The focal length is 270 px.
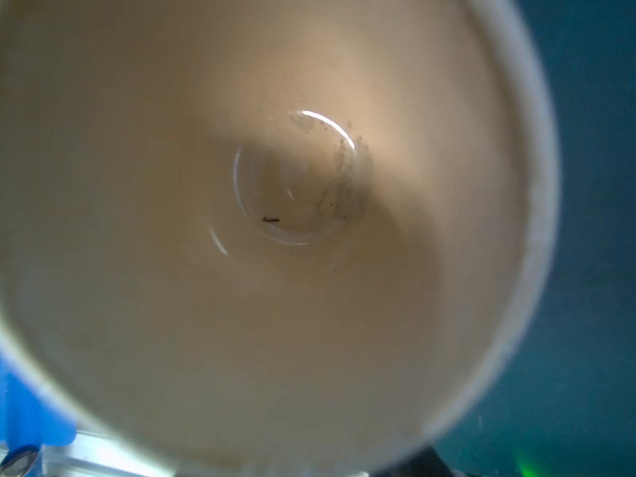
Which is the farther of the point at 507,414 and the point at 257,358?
the point at 507,414

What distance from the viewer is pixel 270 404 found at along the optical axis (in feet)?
0.210

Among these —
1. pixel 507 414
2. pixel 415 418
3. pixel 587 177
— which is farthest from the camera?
pixel 507 414

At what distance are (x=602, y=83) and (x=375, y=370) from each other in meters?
0.143

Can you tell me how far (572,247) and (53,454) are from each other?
0.318 m

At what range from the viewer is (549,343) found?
13.9 cm

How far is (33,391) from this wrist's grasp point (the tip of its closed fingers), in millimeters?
177

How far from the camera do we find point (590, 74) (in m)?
0.110

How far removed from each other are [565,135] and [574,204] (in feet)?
0.096

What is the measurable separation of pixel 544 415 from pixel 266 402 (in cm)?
16.2

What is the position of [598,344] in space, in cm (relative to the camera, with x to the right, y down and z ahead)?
(13.5, 4.8, 13.8)

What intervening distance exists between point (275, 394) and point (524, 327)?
132 mm

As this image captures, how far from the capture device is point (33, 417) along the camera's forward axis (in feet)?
0.524

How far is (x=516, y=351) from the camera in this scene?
14.2 cm

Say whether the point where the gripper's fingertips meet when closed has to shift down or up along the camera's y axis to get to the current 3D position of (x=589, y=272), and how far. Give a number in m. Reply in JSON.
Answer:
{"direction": "up", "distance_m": 0.029}

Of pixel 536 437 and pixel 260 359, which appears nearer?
pixel 260 359

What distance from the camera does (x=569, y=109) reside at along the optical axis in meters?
0.114

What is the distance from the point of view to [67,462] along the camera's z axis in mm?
177

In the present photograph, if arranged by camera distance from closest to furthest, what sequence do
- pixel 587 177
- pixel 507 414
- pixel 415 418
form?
pixel 415 418 < pixel 587 177 < pixel 507 414

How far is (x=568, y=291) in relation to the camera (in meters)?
0.133

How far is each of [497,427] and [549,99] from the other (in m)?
0.154

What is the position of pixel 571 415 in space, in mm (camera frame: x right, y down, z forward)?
(129, 84, 148)

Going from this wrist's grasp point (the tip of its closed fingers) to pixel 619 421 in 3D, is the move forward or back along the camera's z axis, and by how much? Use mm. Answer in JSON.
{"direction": "forward", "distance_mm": 50}

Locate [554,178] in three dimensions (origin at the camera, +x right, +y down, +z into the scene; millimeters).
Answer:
(104, -25, 120)

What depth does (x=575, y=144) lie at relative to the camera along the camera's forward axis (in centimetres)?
11.7

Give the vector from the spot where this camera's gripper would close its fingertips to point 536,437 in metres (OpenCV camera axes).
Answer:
(0.119, 0.054, 0.055)

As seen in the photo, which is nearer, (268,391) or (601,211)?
(268,391)
